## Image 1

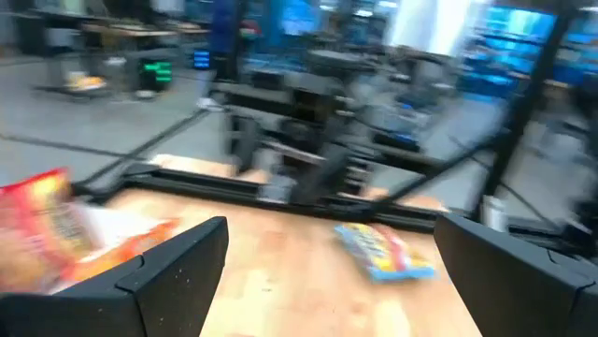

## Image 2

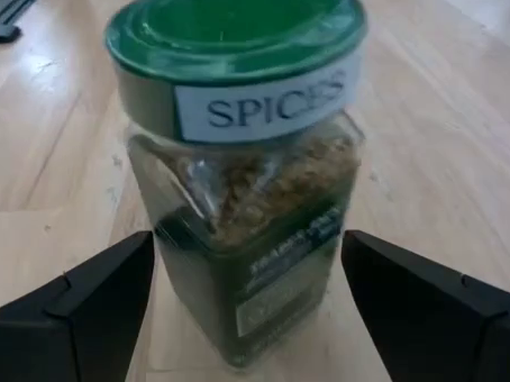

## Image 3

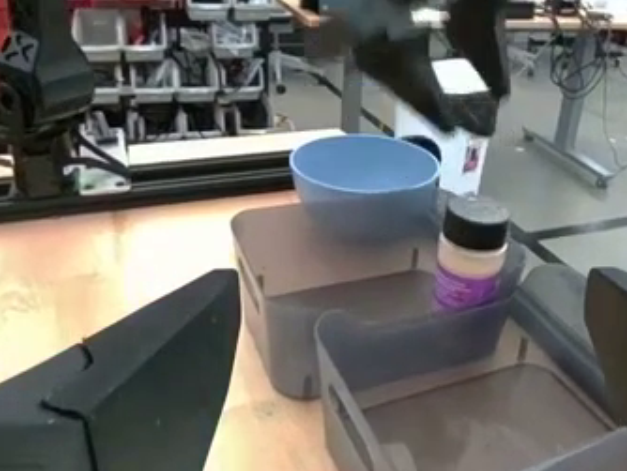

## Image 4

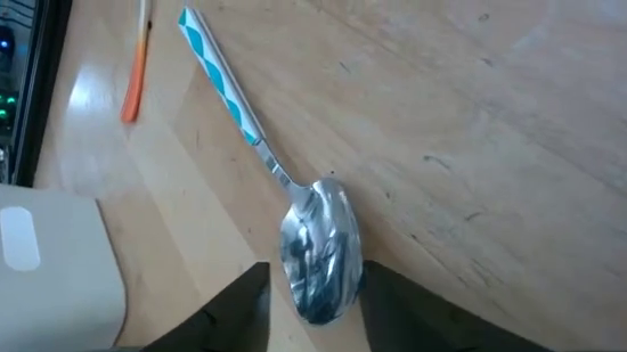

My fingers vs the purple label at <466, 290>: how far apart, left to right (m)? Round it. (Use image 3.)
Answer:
Right by 0.07 m
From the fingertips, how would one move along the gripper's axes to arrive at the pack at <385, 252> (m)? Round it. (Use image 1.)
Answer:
Right by 0.12 m, down by 0.23 m and forward by 0.31 m
